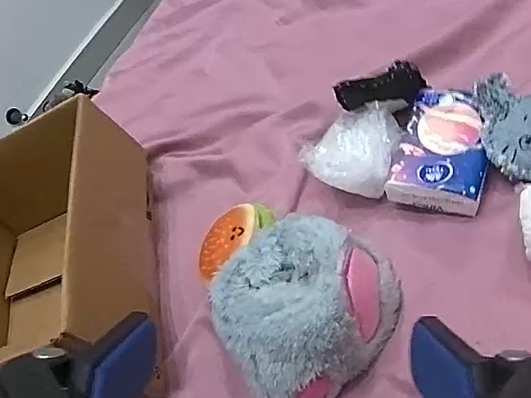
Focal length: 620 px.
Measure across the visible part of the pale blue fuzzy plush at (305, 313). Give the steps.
Real size ≈ 8.8 cm
Edges: (241, 249), (363, 371)
Size in pixels = sqrt((363 - 241)^2 + (371 - 249)^2) = 173 px
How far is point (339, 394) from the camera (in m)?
0.30
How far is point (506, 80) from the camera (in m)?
0.35
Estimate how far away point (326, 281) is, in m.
0.28
